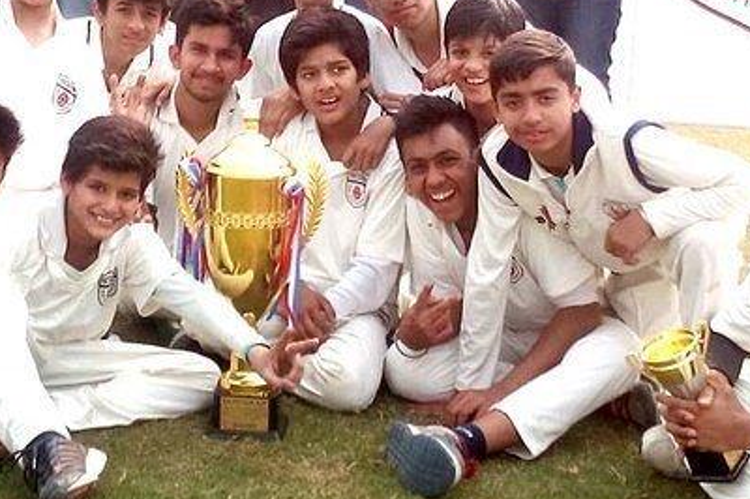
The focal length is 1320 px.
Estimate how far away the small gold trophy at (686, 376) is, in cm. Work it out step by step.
Opposite edges: (667, 328), (713, 483)
True size ≈ 32.1 cm
Size in pixels = √((713 − 667)² + (483 − 328)²) = 162 px
Depth = focal length × true size ÷ size in pixels = 1320 × 32.1 ÷ 162 = 261.6 cm
